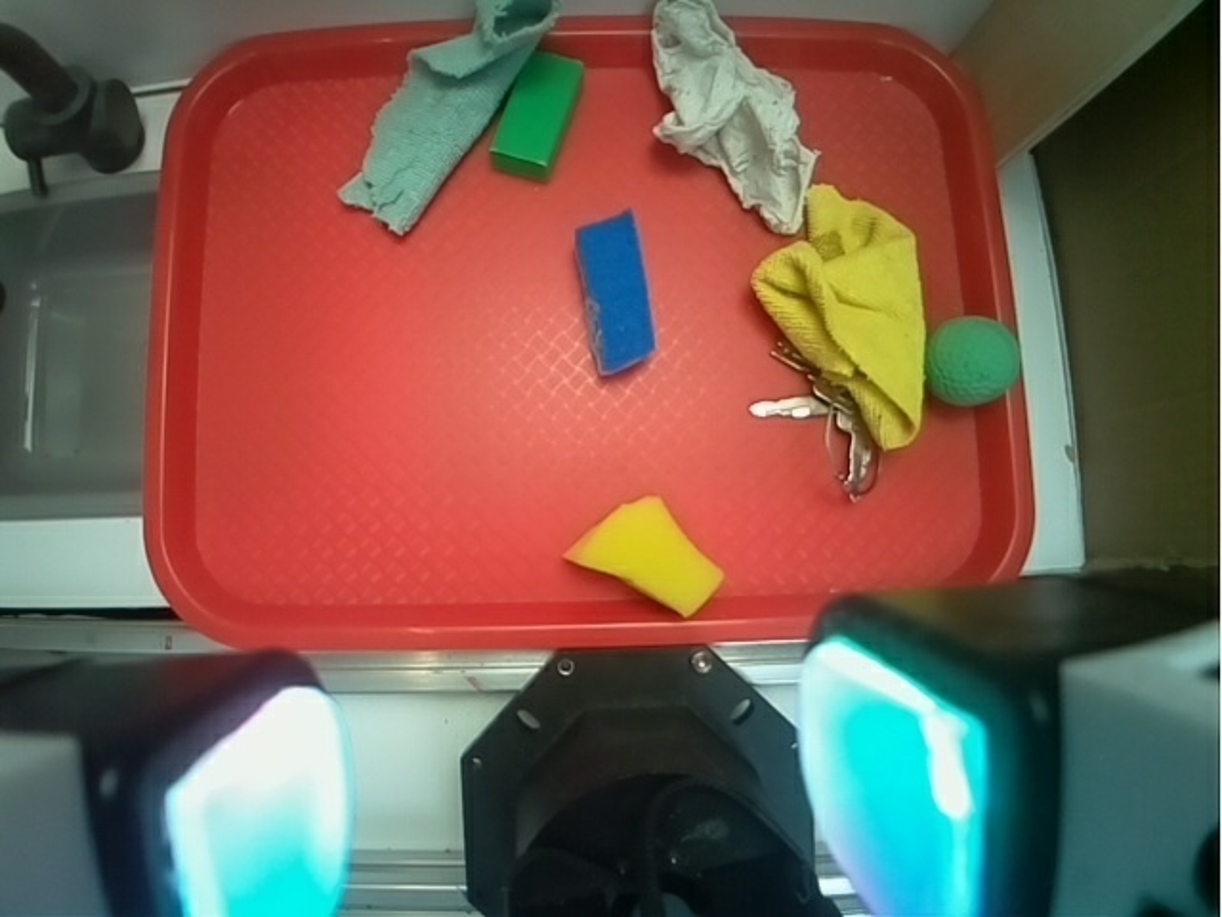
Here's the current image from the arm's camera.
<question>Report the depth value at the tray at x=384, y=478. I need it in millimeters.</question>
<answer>That's 285 mm.</answer>
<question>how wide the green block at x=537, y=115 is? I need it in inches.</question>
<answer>My estimate is 1.2 in.</answer>
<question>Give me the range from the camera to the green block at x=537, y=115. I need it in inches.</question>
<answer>I'd say 11.5 in.</answer>
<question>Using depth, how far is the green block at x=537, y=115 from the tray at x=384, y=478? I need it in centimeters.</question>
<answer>roughly 18.5 cm</answer>
